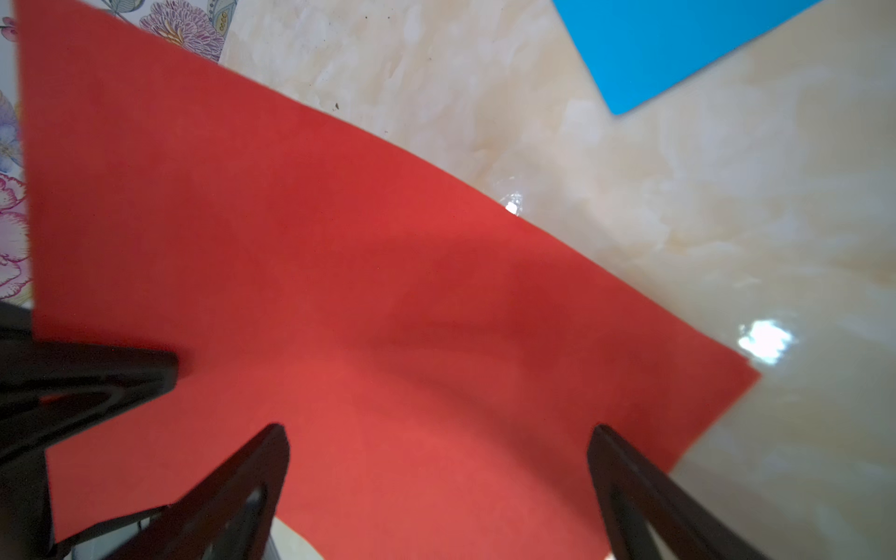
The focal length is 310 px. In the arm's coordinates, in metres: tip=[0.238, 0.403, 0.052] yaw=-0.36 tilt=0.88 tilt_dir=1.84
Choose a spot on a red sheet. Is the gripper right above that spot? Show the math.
Red sheet: pixel (477, 388)
Going straight down, the gripper lands at: (492, 426)
Error right in the image ≈ -0.006 m
Error up in the image ≈ 0.013 m
Image right, in the arm's axes = (cos(yaw), sin(yaw)) = (cos(-0.36), sin(-0.36)) = (0.936, -0.352)
Image up, in the arm's axes = (-sin(yaw), cos(yaw)) = (0.352, 0.936)
Move = error right × image right + error up × image up = -0.006 × (0.936, -0.352) + 0.013 × (0.352, 0.936) = (-0.001, 0.014) m
Target = tip + move = (0.238, 0.403) + (-0.001, 0.014) = (0.237, 0.417) m
Distance to move = √((-0.001)² + 0.014²) = 0.014 m
Lined up (within 0.02 m)? 0.014 < 0.02, so yes
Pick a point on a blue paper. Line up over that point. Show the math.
Blue paper: pixel (645, 43)
Going straight down, the gripper lands at: (492, 426)
Error right in the image ≈ 0.065 m
Error up in the image ≈ 0.129 m
Image right, in the arm's axes = (cos(yaw), sin(yaw)) = (cos(-0.36), sin(-0.36)) = (0.936, -0.352)
Image up, in the arm's axes = (-sin(yaw), cos(yaw)) = (0.352, 0.936)
Move = error right × image right + error up × image up = 0.065 × (0.936, -0.352) + 0.129 × (0.352, 0.936) = (0.106, 0.098) m
Target = tip + move = (0.238, 0.403) + (0.106, 0.098) = (0.344, 0.501) m
Distance to move = √(0.106² + 0.098²) = 0.144 m
Lined up before the move (within 0.02 m)? 0.144 ≥ 0.02, so no
